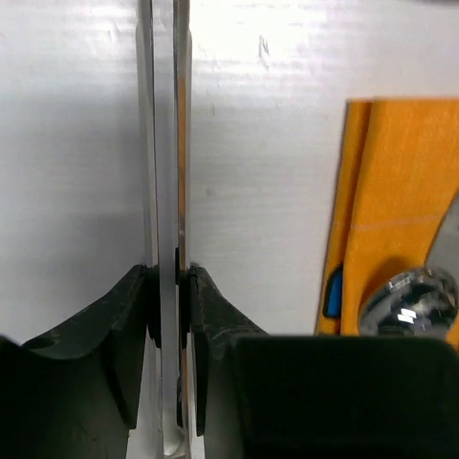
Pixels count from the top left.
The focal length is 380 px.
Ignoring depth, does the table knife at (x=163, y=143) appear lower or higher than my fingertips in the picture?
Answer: Higher
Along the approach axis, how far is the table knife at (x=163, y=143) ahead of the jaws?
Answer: Approx. 2.4 centimeters
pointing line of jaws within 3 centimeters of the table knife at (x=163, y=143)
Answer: No
